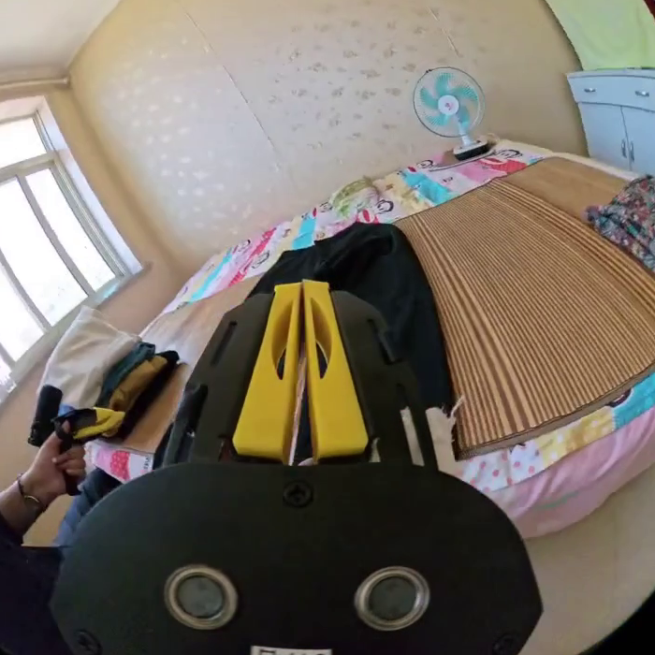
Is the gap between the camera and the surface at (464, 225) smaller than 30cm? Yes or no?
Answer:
no
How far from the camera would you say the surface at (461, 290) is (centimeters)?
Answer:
48cm
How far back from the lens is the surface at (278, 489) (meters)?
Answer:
0.05m
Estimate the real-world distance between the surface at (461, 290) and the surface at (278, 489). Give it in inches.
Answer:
21in
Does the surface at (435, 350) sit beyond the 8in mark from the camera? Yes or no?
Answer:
yes
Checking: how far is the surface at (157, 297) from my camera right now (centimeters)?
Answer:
168cm
